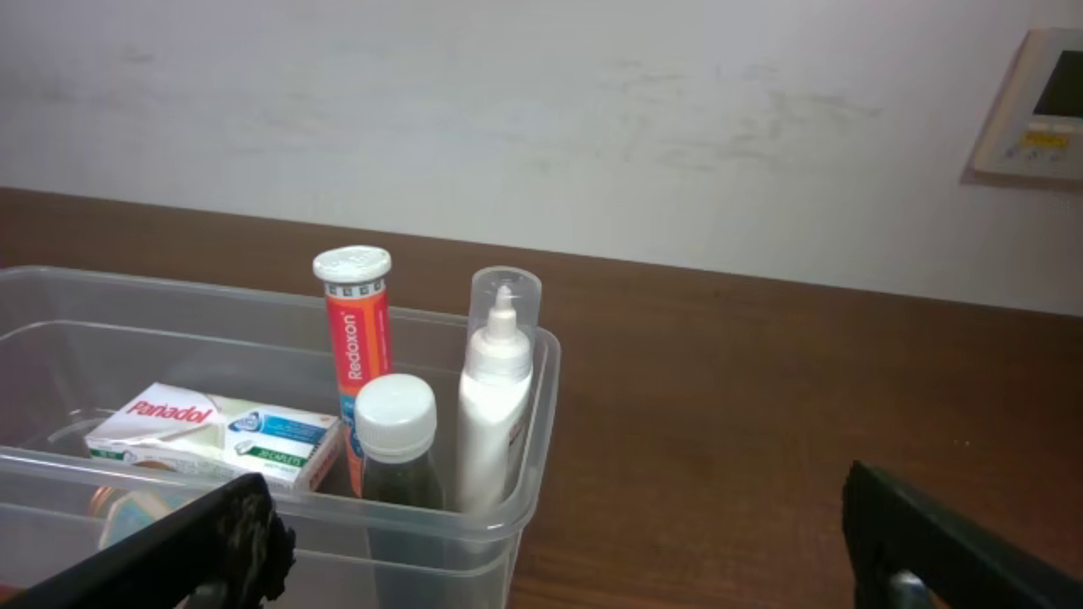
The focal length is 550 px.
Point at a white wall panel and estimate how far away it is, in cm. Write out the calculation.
Pixel: (1033, 104)
Endpoints: (1026, 36), (1026, 178)
Apparent size = 178 - 36 = 142 px
True size ~ 12.6 cm
Distance = focal length * true size / apparent size = 550 * 12.6 / 142 = 48.8 cm
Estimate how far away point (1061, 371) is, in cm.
47.9
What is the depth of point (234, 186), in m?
0.662
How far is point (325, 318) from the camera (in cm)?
30.1
